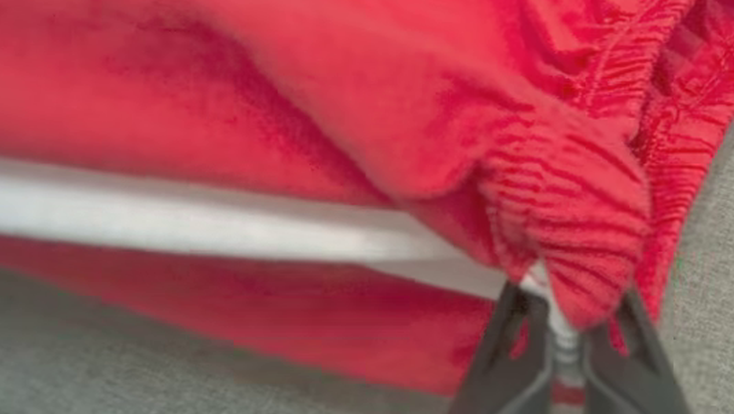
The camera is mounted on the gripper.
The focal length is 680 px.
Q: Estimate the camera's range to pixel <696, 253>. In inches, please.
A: 6.8
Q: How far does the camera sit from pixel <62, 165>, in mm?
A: 125
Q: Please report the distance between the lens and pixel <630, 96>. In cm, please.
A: 15.9
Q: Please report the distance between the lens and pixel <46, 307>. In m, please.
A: 0.215
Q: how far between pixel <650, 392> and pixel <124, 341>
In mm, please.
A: 164
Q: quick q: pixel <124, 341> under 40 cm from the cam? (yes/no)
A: Yes.
